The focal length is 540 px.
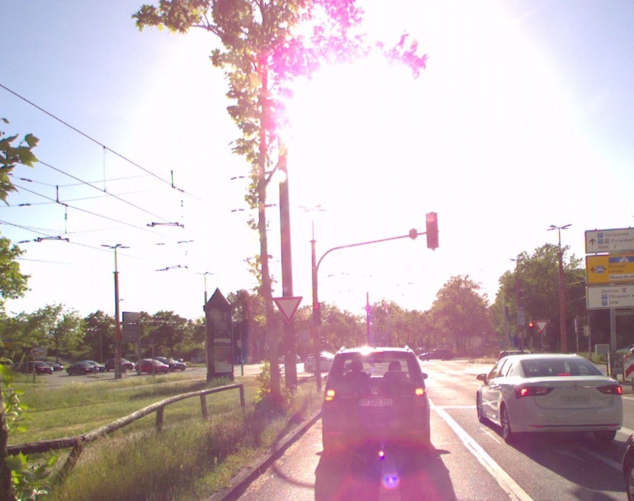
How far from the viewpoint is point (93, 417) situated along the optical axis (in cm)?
1344

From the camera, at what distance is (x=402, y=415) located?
7.67 m

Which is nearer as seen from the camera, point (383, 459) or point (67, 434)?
point (67, 434)

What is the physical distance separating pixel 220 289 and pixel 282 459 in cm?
2471

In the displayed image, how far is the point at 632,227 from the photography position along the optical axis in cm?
2129

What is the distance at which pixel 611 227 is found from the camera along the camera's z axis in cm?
2177

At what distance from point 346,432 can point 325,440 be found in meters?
0.56

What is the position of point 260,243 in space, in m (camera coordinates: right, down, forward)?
(-1.26, -0.10, 12.89)

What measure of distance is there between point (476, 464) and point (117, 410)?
35.7ft

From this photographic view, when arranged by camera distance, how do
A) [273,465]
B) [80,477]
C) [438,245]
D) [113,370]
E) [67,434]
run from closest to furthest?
[67,434], [80,477], [273,465], [438,245], [113,370]

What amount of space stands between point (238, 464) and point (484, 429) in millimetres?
5409

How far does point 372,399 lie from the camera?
7.81 meters

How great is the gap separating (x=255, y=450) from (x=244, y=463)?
34.4 inches

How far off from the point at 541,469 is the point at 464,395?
11.7 m

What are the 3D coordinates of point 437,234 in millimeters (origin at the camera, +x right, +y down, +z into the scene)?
(3843, -459, 17021)

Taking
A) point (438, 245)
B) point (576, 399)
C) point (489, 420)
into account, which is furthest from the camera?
point (438, 245)

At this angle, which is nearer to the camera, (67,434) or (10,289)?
(67,434)

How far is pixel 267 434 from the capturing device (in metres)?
8.71

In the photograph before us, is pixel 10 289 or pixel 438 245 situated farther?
pixel 10 289

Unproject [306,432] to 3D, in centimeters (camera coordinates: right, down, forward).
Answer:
(-19, 347, 1007)

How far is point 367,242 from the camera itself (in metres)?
18.0

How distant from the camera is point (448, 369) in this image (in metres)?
40.2

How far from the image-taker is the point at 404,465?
22.7 feet
